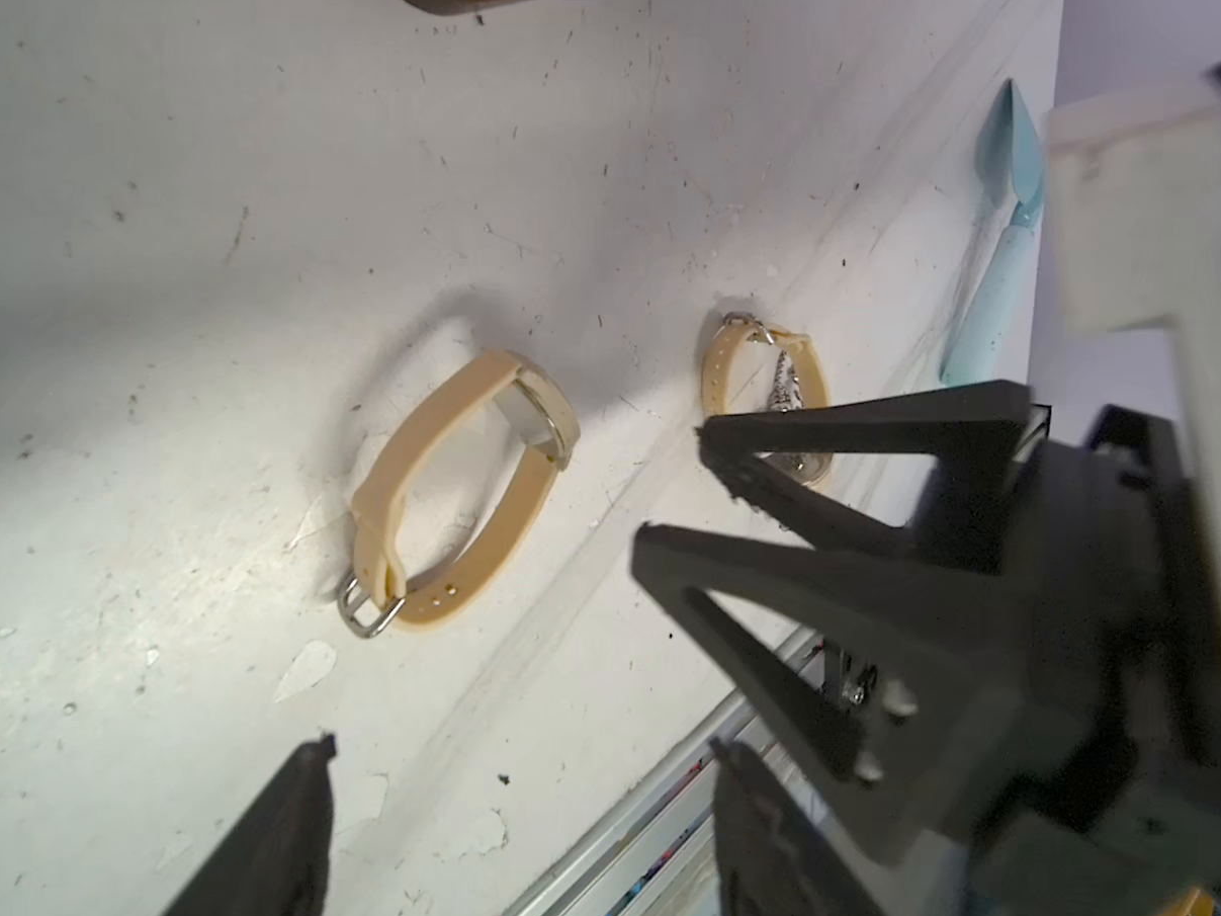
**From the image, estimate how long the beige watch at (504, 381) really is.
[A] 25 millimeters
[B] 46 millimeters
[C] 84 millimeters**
[C] 84 millimeters

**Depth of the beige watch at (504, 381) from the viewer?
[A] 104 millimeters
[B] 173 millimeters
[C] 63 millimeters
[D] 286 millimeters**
[B] 173 millimeters

